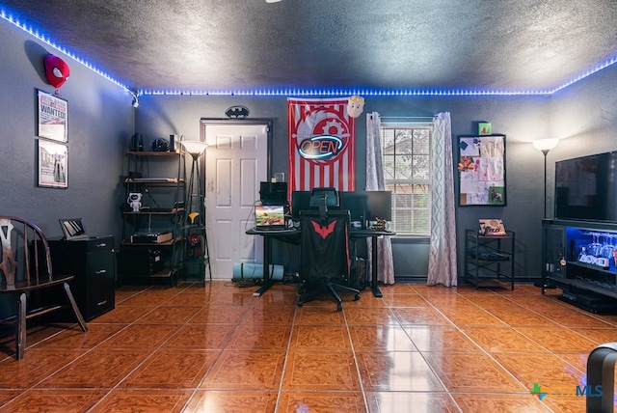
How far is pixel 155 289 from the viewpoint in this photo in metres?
4.14

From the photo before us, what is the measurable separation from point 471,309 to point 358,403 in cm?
221

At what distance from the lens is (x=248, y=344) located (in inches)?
97.2

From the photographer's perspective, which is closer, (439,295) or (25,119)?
(25,119)

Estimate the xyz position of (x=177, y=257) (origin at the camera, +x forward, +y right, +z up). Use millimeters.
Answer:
(4602, -1879, -728)

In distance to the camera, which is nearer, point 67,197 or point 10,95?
point 10,95

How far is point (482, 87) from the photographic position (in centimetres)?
439

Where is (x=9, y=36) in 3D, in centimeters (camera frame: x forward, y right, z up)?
(277, -259, 147)

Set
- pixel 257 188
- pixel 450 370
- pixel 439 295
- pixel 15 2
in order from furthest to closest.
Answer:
pixel 257 188 > pixel 439 295 > pixel 15 2 > pixel 450 370

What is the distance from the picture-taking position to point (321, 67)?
3.75 m

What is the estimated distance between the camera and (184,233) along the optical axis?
14.6ft

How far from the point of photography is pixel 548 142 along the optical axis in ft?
13.4

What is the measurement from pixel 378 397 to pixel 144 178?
3918mm

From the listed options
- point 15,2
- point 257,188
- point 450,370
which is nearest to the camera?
point 450,370

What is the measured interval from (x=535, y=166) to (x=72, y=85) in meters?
5.94

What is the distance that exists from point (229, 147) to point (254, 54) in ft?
5.03

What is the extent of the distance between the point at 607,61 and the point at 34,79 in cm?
593

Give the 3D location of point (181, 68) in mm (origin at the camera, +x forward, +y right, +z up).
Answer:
(3820, -1514, 1640)

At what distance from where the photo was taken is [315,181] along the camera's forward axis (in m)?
4.55

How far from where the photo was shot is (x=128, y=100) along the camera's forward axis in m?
4.54

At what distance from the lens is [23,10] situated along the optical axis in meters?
2.66

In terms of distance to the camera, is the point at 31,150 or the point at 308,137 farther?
the point at 308,137

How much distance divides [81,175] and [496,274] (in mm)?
5484
